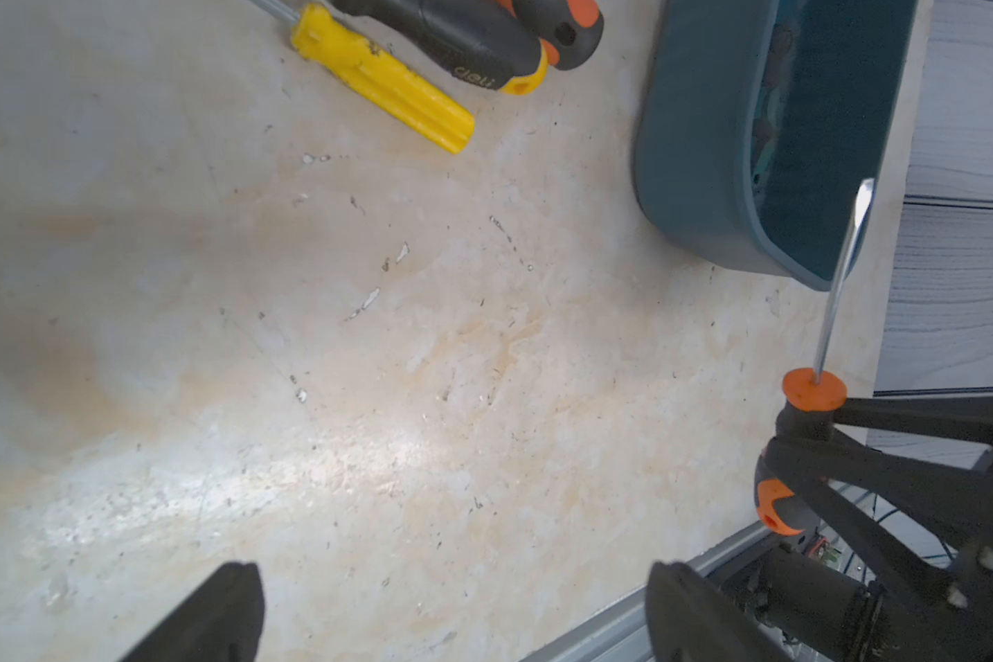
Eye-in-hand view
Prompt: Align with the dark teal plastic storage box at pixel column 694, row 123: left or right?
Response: right

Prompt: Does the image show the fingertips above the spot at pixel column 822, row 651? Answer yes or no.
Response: yes

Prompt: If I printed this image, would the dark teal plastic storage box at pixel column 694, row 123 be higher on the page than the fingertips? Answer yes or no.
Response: yes

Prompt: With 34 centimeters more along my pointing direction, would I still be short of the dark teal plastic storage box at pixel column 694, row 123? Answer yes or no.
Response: no

